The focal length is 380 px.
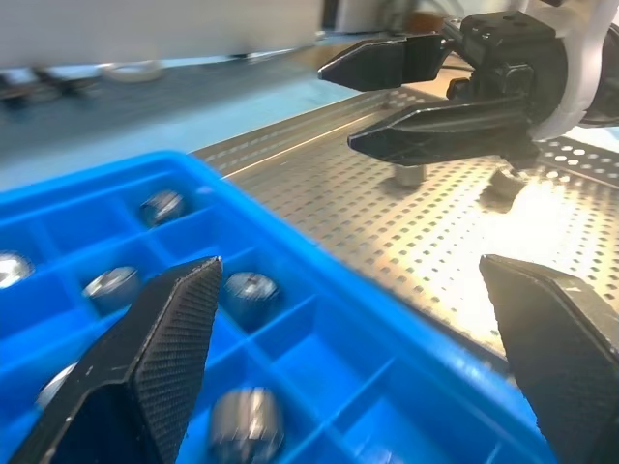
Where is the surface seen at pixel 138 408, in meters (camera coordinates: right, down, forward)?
(-0.028, 0.028, 0.060)

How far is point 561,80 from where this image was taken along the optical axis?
0.572 ft

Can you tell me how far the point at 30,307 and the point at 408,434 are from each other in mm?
218

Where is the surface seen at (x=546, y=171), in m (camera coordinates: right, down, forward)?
(0.301, -0.079, 0.478)

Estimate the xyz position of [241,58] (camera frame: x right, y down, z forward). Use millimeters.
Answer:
(-143, -360, 768)

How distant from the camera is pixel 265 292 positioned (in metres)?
0.235

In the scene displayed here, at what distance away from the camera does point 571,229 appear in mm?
376

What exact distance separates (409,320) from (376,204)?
8.08 inches

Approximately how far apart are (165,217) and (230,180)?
0.120 m

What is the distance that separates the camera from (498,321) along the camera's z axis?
9.4 cm

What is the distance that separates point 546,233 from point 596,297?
0.340 m

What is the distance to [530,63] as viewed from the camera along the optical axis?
0.575 feet

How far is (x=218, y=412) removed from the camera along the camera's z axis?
0.561 feet

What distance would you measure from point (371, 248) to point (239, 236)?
0.392 ft

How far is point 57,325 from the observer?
0.711 feet

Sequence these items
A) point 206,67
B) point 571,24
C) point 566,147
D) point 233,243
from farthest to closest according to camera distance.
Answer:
1. point 206,67
2. point 566,147
3. point 233,243
4. point 571,24

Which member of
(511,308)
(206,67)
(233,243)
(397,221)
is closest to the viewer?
(511,308)

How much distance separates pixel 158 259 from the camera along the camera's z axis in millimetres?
248

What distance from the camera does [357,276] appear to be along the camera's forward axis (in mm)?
215

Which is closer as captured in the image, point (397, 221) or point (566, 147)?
point (397, 221)

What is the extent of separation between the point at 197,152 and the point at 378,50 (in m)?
0.207

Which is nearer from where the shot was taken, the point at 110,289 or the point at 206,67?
the point at 110,289

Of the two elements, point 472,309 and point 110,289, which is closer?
point 110,289
